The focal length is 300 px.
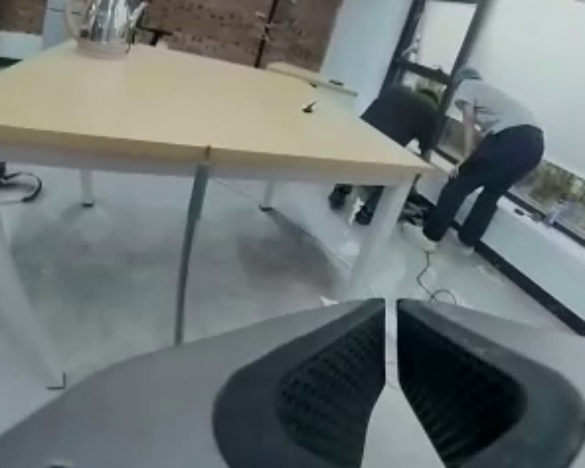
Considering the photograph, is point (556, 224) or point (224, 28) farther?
point (224, 28)

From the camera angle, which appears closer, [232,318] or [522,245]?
[232,318]

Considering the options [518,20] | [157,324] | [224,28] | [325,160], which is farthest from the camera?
[224,28]

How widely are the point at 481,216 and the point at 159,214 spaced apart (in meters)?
1.524

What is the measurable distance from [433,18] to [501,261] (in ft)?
6.484

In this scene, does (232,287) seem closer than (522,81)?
Yes

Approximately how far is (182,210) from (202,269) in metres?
0.313

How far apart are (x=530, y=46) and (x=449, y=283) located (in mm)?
1609

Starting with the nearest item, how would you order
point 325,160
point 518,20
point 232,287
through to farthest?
1. point 325,160
2. point 232,287
3. point 518,20

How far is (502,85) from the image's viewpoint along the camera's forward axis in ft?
4.819

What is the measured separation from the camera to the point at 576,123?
1.122 metres

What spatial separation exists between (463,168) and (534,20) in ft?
3.979

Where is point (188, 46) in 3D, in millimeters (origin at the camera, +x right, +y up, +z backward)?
(-959, 1509, -2243)

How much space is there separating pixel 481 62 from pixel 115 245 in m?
2.292

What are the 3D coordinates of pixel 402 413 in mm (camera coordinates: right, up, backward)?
(249, -472, -704)

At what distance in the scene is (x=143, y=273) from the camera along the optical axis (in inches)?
34.47

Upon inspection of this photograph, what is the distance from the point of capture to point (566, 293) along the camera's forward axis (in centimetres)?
116.5

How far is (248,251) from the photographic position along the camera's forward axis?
3.564ft

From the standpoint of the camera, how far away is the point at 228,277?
96.5cm

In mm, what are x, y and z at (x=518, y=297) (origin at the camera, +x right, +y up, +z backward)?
(1053, -364, -1194)

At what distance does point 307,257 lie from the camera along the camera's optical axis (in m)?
1.148

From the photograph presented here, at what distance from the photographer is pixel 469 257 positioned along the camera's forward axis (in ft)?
4.632

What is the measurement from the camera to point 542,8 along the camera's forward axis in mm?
1078
